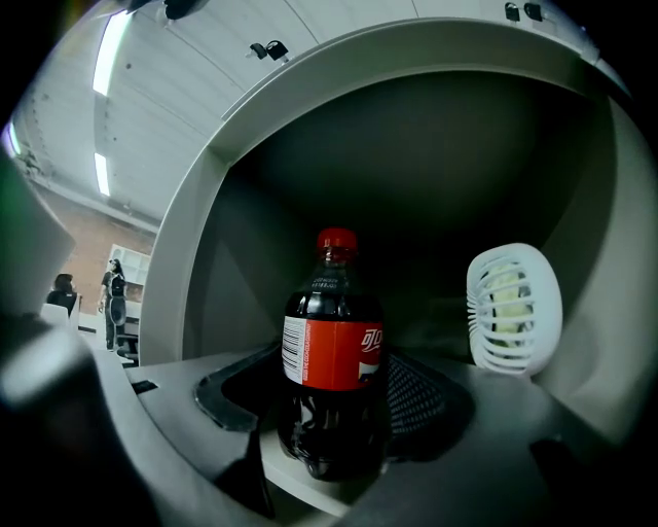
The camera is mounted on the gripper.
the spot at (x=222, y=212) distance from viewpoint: 122 millimeters
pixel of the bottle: (x=334, y=350)
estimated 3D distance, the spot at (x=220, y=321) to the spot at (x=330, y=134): 176 millimeters
